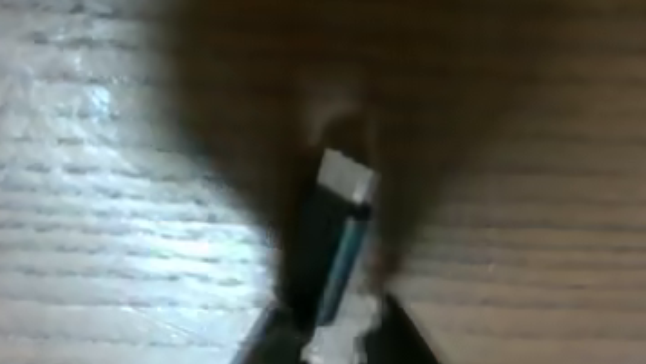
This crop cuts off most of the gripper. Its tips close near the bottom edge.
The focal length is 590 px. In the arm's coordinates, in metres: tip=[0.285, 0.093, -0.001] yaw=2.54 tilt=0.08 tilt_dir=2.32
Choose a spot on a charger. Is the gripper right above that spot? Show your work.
Charger: at (341, 241)
Going straight down, the gripper lands at: (315, 329)
Error right in the image ≈ 0.004 m
Error up in the image ≈ 0.019 m
Image right, in the arm's axes = (cos(yaw), sin(yaw)) = (cos(2.54), sin(2.54)) = (-0.824, 0.566)
Image up, in the arm's axes = (-sin(yaw), cos(yaw)) = (-0.566, -0.824)
Move = error right · image right + error up · image up = 0.004 · (-0.824, 0.566) + 0.019 · (-0.566, -0.824) = (-0.014, -0.013) m
Goal = tip + move = (0.285, 0.093) + (-0.014, -0.013) = (0.271, 0.080) m
Distance to move = √((-0.014)² + (-0.013)²) = 0.019 m
Lined up (within 0.02 m)? 0.019 < 0.02, so yes
